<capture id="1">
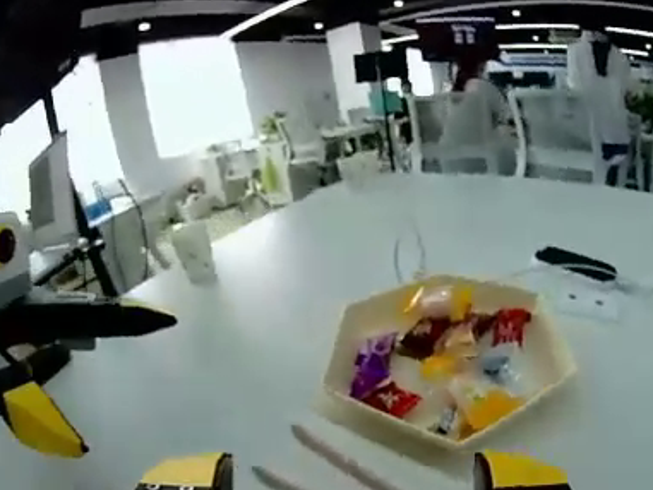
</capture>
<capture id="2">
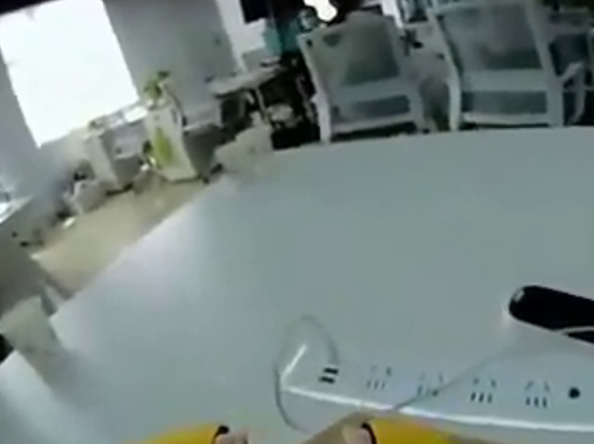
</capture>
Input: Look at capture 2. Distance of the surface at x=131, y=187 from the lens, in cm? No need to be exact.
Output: 436 cm
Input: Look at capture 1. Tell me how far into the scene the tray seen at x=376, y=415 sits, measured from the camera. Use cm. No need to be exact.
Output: 23 cm
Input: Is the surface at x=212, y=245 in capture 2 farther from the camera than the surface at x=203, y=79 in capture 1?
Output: Nope
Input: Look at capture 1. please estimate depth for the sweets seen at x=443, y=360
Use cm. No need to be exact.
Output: 25 cm
